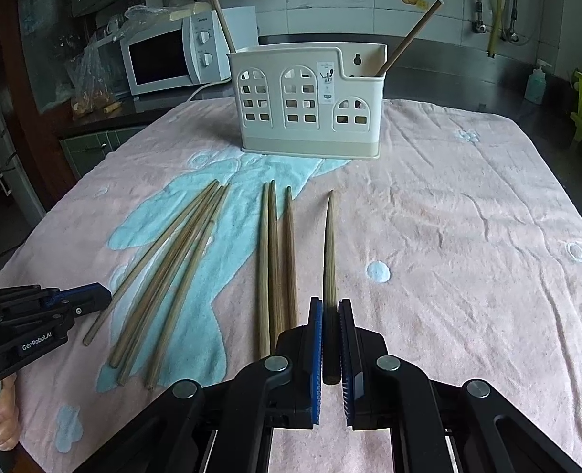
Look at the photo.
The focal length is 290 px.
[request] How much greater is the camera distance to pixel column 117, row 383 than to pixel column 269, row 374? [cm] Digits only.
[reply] 10.0
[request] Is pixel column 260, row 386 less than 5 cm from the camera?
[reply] Nope.
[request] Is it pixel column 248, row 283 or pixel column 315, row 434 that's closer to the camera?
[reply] pixel column 315, row 434
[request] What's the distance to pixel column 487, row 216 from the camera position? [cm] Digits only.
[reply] 25.6
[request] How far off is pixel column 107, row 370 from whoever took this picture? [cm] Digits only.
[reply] 18.4
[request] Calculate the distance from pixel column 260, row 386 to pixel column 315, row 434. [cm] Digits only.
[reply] 10.9
